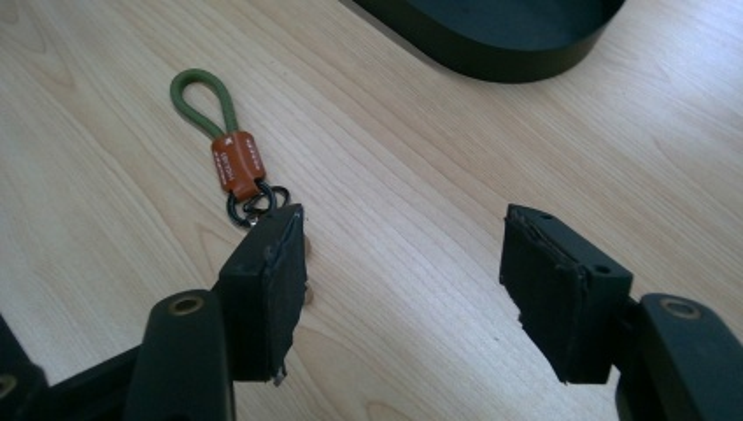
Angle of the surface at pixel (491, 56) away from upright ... 3°
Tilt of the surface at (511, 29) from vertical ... 90°
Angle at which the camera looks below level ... 68°
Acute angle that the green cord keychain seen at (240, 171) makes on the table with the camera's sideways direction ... 58°
